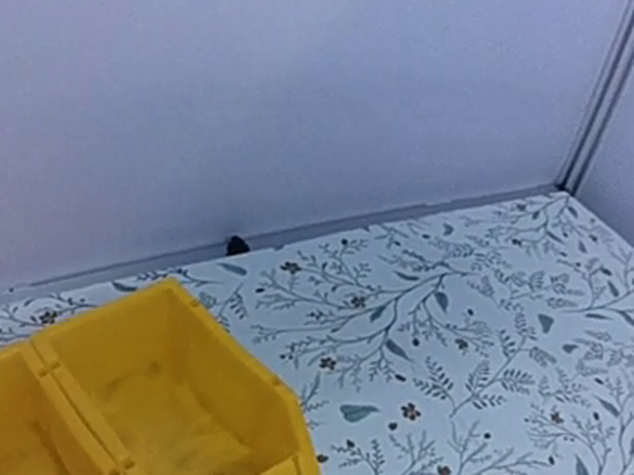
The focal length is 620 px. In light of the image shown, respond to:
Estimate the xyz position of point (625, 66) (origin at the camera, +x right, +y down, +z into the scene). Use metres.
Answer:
(0.446, -0.257, 0.813)

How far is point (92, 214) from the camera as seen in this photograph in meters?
0.540

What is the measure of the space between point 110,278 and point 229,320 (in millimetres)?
129

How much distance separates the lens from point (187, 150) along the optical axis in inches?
21.92

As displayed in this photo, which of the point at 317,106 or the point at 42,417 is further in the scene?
the point at 317,106

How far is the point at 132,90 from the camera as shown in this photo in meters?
0.492

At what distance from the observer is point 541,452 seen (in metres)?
0.480

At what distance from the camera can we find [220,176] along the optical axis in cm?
59.5

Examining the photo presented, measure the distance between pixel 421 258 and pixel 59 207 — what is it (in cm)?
37.6

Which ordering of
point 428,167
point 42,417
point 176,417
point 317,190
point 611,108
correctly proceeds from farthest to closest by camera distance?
point 611,108
point 428,167
point 317,190
point 176,417
point 42,417

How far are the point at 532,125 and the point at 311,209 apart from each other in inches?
13.72

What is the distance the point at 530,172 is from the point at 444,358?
43.8cm

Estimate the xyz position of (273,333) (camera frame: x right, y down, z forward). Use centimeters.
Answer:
(-3.8, 8.3, 53.5)

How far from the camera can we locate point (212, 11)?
48.7 cm

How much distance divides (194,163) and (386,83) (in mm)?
216

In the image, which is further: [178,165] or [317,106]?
[317,106]

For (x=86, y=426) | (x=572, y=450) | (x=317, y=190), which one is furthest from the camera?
(x=317, y=190)

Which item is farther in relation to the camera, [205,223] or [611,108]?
[611,108]

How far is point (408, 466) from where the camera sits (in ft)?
1.469

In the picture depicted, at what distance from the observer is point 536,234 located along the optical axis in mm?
766

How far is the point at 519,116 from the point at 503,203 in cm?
12.0

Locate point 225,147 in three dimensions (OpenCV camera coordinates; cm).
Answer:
(-8.5, -8.5, 57.8)

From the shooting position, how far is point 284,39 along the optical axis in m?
0.538
